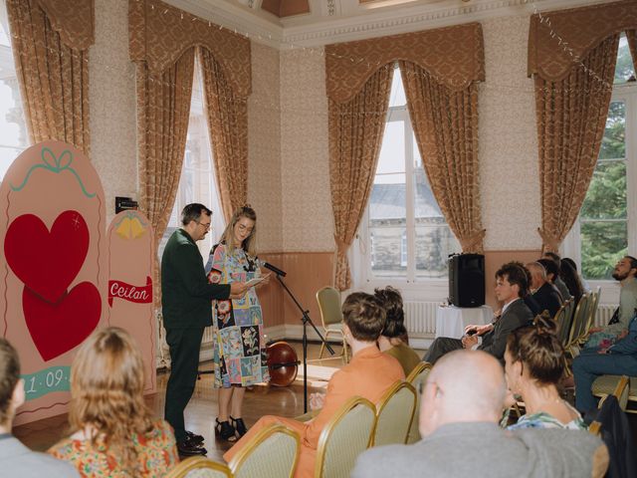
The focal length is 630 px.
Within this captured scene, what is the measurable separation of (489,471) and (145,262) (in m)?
4.84

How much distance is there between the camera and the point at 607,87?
729 cm

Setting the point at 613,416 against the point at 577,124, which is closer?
the point at 613,416

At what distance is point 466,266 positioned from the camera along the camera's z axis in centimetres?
692

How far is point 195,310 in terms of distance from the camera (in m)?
4.09

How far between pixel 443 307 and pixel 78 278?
371cm

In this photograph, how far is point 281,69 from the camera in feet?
30.2

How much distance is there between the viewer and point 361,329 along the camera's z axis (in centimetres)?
275

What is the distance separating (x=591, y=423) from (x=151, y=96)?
578 cm

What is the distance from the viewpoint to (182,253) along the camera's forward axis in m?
4.02

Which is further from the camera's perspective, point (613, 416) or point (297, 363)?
point (297, 363)

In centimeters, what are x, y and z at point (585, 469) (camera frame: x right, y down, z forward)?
(64, 55, 151)

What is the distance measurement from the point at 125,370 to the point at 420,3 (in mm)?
7519

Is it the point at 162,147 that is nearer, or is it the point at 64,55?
the point at 64,55

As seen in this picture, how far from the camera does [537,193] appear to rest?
774cm

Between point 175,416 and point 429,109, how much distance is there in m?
5.47

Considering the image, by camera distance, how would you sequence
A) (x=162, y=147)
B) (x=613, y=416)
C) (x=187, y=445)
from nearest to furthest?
(x=613, y=416) < (x=187, y=445) < (x=162, y=147)

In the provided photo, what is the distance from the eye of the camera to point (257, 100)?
8688mm

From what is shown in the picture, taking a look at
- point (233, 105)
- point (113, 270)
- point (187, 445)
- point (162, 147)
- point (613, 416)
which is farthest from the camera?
point (233, 105)

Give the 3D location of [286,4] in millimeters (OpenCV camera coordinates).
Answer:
(-454, -3292, 8891)

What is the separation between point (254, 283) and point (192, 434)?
1.08 metres

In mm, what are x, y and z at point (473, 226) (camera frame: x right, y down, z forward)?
(1938, -156, 7926)

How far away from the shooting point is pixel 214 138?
7812 millimetres
